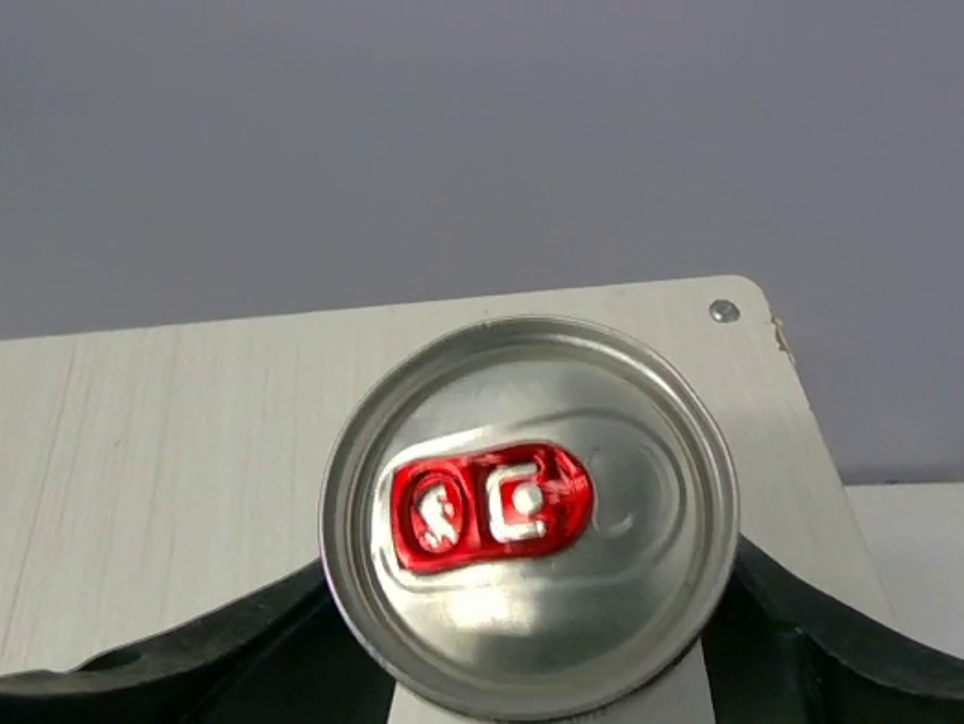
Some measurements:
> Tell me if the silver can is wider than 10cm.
No
